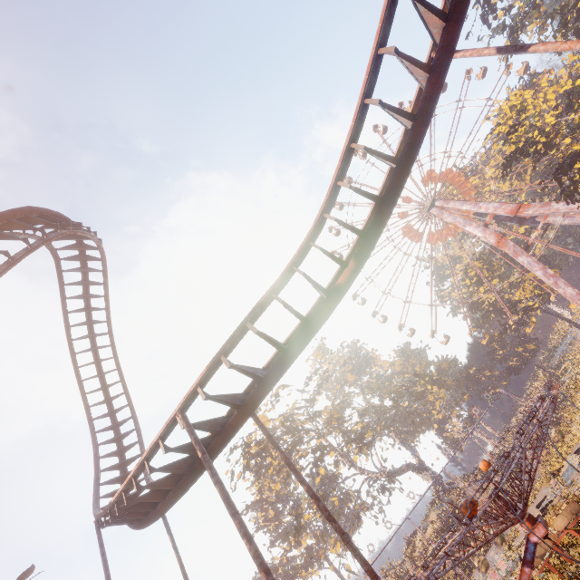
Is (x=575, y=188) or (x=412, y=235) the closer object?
(x=575, y=188)

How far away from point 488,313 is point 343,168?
56.8 meters

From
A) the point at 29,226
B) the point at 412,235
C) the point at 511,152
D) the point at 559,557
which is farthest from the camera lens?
the point at 412,235

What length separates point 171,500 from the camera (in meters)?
8.44

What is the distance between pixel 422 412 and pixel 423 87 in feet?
214

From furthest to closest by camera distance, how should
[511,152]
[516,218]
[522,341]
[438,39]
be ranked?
1. [522,341]
2. [516,218]
3. [511,152]
4. [438,39]

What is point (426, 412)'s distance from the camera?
60312mm

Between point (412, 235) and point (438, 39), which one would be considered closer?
point (438, 39)

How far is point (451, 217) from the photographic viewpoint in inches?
1752

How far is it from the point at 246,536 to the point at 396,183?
25.0ft

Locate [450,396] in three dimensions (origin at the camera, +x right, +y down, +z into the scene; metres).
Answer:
(37.51, 24.83, 67.62)

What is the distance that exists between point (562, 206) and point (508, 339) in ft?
105

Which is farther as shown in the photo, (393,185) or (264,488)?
(264,488)

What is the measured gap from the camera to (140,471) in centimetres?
791

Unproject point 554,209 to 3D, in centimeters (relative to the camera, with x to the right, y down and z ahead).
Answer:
(3234, -982, 3550)

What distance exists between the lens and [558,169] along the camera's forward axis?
25.7m

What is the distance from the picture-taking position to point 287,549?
50.1m

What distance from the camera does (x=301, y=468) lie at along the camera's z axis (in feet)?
126

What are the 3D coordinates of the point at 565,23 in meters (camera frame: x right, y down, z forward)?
(24.85, -24.12, 26.20)

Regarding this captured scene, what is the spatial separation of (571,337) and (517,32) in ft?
171

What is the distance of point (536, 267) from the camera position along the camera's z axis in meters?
36.2

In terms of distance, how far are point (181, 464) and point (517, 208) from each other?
47.2 m

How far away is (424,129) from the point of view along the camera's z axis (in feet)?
20.5
